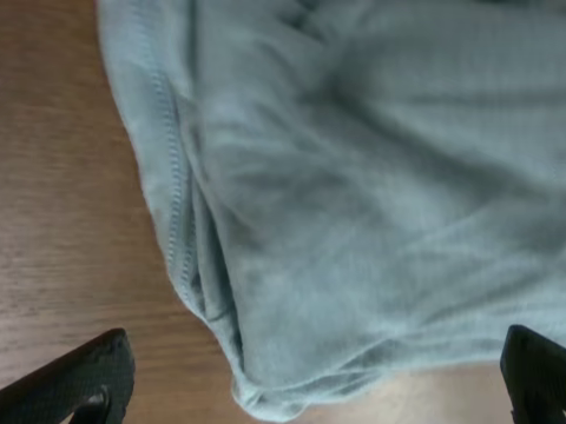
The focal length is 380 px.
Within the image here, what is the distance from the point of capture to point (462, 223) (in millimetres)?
121

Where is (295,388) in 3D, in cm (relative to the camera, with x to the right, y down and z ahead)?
(0.5, 6.3, 13.6)

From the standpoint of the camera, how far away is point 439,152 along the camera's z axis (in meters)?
0.116

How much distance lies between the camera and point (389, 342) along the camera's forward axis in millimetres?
139

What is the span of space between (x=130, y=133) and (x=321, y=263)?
0.255 feet

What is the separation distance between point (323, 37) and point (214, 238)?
2.83 inches

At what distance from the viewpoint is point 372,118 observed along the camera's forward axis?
0.112 m

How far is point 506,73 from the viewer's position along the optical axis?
0.104m

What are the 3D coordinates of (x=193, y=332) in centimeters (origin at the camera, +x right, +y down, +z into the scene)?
(-3.8, 5.3, 17.2)

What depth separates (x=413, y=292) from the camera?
0.130 metres

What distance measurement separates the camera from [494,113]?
110 mm

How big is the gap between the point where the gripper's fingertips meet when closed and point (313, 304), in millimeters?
31

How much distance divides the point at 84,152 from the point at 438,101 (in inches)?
4.69

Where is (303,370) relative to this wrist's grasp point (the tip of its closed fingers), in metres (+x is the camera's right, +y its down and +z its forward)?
(-0.001, 0.021, 0.037)

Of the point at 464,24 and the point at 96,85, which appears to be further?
the point at 96,85

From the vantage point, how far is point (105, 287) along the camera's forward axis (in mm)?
159

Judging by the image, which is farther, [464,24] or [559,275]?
[559,275]

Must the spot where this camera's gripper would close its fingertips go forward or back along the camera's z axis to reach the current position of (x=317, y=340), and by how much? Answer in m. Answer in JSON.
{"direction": "forward", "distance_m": 0.035}

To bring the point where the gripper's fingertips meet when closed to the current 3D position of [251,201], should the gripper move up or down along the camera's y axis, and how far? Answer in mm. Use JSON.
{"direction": "up", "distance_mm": 37}

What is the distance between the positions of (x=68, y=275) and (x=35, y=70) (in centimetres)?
7.4

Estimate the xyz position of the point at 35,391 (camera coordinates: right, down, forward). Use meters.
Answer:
(-0.042, 0.031, 0.069)

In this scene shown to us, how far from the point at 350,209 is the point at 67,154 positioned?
0.099 meters

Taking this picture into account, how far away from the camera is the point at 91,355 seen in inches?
3.28

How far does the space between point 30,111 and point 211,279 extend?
8.1 centimetres

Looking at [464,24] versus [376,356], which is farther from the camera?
[376,356]
